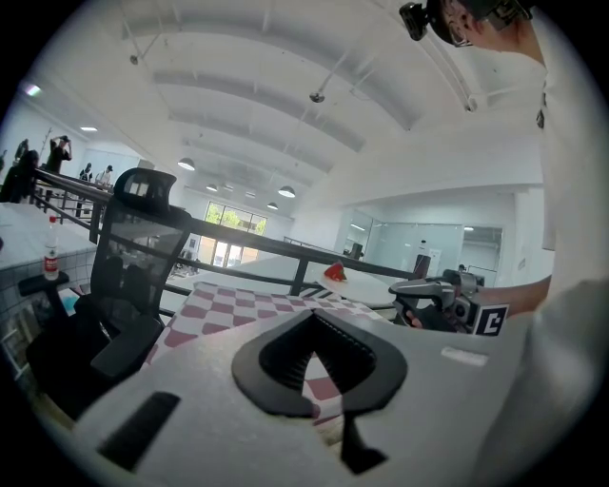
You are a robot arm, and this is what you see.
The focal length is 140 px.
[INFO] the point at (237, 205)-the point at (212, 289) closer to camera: The point at (212, 289).
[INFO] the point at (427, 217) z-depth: 3.33 m.
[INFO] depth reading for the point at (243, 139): 3.76 m.
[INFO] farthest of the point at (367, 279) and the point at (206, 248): The point at (206, 248).
